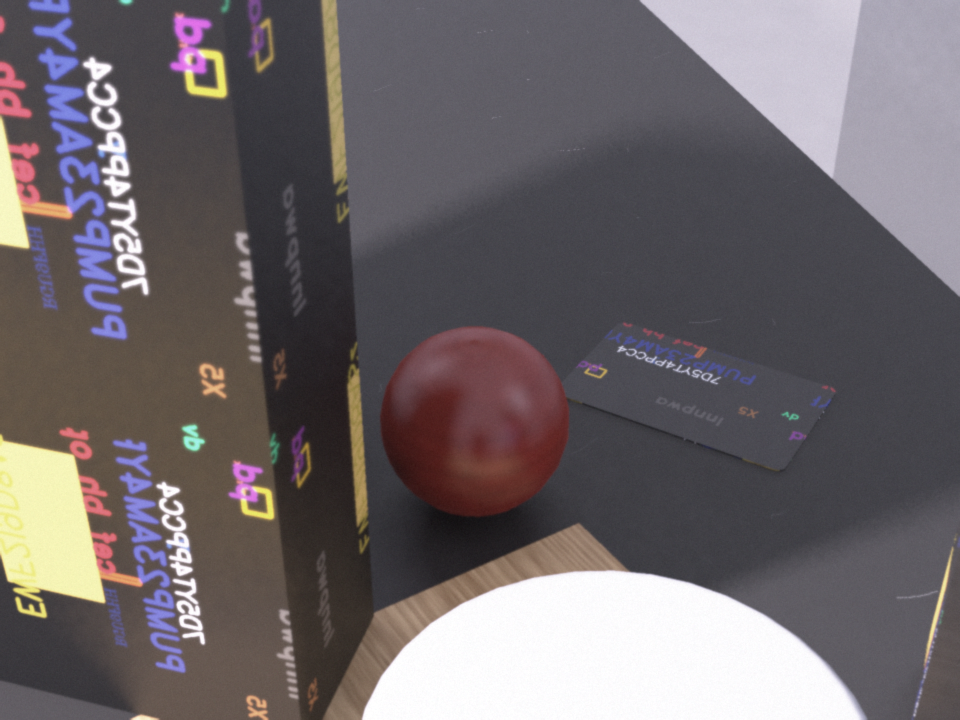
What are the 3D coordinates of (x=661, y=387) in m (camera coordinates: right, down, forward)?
(0.065, 0.010, 0.493)

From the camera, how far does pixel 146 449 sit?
0.312 metres

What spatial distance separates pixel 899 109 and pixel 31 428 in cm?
169.3

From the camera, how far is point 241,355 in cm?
28.8

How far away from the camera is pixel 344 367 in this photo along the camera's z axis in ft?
1.113

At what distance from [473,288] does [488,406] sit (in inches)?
6.07

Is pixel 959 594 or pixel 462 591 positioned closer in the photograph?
pixel 959 594

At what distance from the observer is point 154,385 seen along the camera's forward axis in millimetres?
301

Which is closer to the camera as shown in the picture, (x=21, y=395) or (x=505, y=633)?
(x=505, y=633)

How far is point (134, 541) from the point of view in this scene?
0.331 m

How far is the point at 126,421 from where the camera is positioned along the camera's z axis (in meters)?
0.309

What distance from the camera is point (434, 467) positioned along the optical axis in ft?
1.331

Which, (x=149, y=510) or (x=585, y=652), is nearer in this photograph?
(x=585, y=652)

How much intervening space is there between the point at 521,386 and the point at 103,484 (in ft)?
0.433

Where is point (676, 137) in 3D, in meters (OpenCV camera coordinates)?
(0.094, -0.106, 0.662)

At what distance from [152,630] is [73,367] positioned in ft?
0.261

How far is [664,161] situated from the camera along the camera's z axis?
64.1 centimetres
